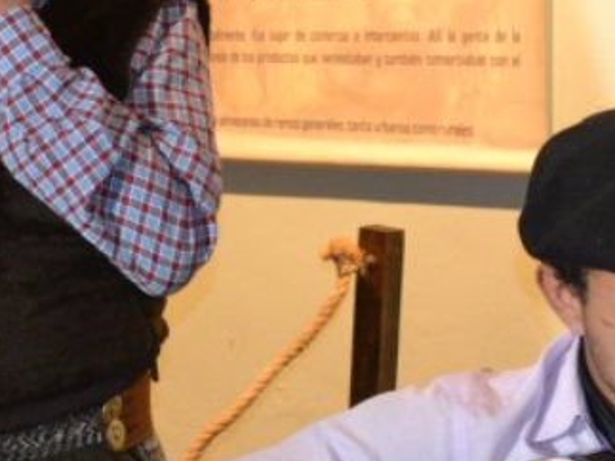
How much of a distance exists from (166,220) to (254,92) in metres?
1.50

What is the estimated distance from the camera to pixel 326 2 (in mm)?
3295

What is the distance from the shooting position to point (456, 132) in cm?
316

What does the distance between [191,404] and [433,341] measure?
24.2 inches

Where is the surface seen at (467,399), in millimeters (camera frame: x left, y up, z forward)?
(-173, -182, 2034)

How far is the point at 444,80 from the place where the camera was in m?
3.16

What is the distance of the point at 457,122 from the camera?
3.15 m

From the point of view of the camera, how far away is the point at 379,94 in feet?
10.6

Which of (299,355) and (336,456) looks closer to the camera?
(336,456)

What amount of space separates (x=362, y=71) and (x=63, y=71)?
1.42m

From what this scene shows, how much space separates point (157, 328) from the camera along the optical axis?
2183mm

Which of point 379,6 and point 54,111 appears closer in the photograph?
point 54,111

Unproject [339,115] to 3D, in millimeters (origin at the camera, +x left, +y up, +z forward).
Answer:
(-57, 204, 3304)

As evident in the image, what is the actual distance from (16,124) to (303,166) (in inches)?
61.3

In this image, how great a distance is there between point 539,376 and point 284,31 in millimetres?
1472

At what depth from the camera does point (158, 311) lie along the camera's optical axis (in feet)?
7.15

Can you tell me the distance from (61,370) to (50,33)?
1.21 feet

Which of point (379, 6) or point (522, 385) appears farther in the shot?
point (379, 6)

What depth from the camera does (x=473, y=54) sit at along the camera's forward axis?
3.12m

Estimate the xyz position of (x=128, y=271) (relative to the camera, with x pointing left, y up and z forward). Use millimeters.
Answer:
(188, -43, 1960)

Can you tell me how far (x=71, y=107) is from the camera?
6.18 feet
